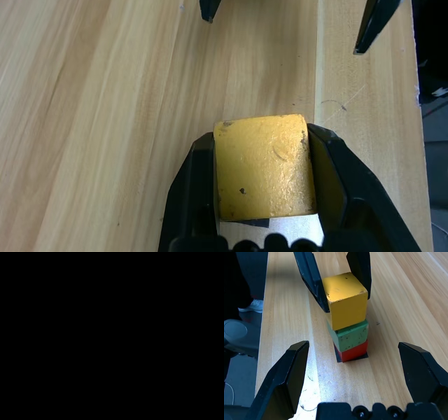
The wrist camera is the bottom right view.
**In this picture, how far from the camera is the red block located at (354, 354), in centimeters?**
Approximately 23.5 centimeters.

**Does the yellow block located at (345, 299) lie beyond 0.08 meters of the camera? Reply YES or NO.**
YES.

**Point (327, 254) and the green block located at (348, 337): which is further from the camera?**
My answer is point (327, 254).

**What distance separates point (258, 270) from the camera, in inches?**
That's 65.0 inches.

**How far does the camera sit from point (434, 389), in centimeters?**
It's roughly 8.0 centimeters from the lens.

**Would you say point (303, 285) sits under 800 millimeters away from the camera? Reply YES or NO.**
YES.

